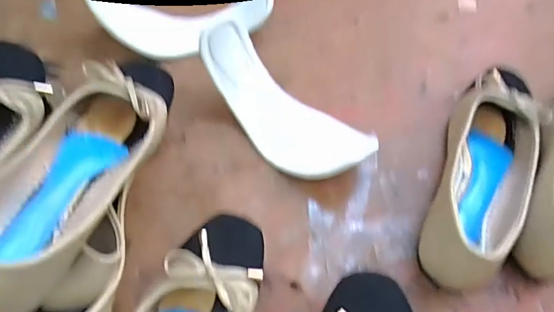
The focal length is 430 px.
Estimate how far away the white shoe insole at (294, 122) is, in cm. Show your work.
Endpoints: (201, 34), (357, 165)
Actual span ≈ 19.6 cm
Span in pixels = √((357 - 201)² + (165 - 34)²) = 204 px
Distance = focal length · actual span / span in pixels = 430 · 19.6 / 204 = 41.3 cm
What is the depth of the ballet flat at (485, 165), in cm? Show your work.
Endpoints: (513, 71), (456, 289)
Actual span ≈ 20.7 cm
Span in pixels = √((513 - 456)² + (289 - 71)²) = 225 px
Distance = focal length · actual span / span in pixels = 430 · 20.7 / 225 = 39.6 cm
